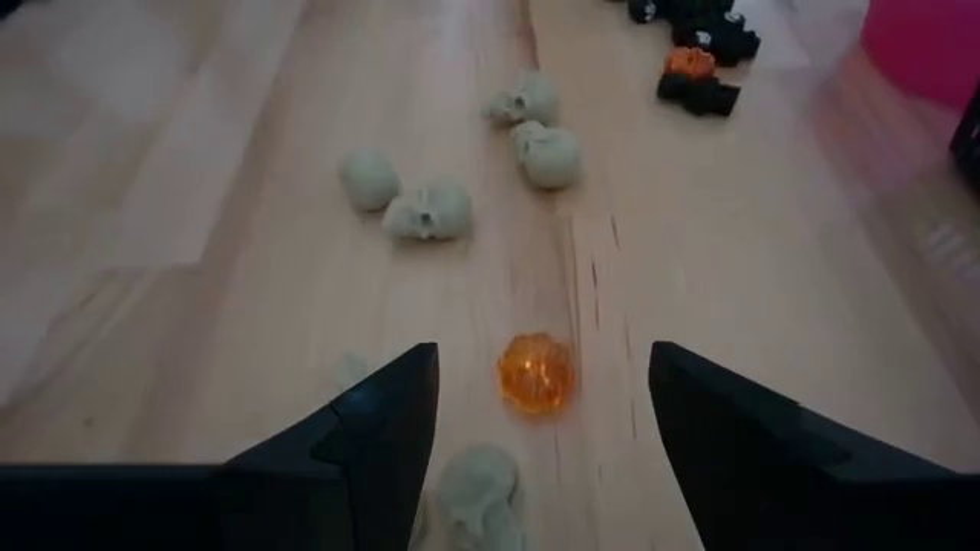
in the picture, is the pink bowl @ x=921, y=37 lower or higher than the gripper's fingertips The pink bowl @ x=921, y=37 is higher in the picture.
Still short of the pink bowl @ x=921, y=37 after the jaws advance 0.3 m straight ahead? No.
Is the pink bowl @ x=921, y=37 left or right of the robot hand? I'm going with right.
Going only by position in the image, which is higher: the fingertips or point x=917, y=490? The fingertips are higher in the image.
